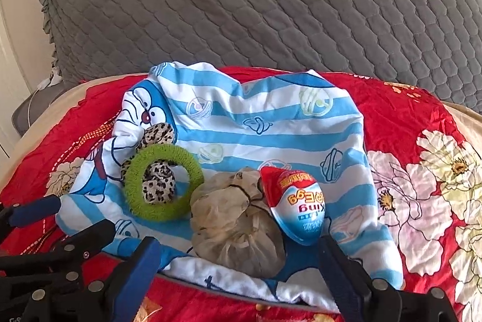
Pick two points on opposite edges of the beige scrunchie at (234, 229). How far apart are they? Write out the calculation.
Physical size ≈ 6.9 cm
Opposite edges: (192, 235), (275, 220)
Size in pixels = sqrt((275 - 192)^2 + (235 - 220)^2) = 84 px
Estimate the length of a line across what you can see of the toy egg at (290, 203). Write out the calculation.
Physical size ≈ 4.5 cm
Opposite edges: (271, 213), (321, 189)
Size in pixels = sqrt((321 - 271)^2 + (213 - 189)^2) = 55 px
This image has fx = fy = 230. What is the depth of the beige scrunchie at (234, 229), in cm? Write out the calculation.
Depth = focal length * physical size / size in pixels = 230 * 6.9 / 84 = 18.9 cm
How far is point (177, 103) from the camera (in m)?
0.272
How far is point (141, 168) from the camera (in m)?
0.197
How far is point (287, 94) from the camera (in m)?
0.236
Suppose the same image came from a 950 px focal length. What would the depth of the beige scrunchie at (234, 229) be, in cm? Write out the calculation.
Depth = focal length * physical size / size in pixels = 950 * 6.9 / 84 = 78.0 cm
